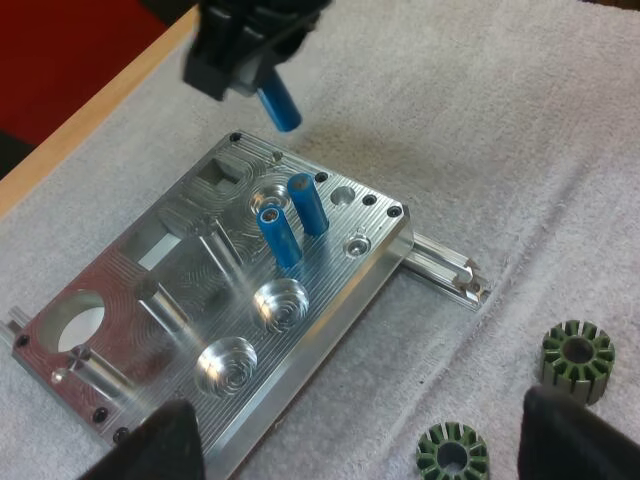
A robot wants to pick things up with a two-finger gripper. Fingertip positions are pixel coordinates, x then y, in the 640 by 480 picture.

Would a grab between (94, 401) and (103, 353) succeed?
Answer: Yes

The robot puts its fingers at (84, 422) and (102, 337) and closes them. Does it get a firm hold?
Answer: Yes

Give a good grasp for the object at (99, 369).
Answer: [[80, 402], [125, 351]]

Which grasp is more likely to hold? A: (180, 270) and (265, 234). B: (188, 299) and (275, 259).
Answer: A

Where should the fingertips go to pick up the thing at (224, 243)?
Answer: [[199, 269], [247, 240]]

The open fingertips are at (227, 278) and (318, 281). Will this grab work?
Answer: No

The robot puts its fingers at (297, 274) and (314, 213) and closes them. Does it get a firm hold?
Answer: No

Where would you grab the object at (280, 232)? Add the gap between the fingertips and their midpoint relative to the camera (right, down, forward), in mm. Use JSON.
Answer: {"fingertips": [[256, 255], [309, 230]], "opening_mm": 39, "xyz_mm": [-33, -5, 409]}

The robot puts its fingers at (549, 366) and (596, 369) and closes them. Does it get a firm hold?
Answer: No

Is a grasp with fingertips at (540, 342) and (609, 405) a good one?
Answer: Yes

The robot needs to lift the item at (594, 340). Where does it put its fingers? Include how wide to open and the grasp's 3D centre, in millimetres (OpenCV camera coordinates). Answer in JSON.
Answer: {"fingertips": [[521, 358], [627, 386]], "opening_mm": 62, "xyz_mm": [150, 76, 383]}

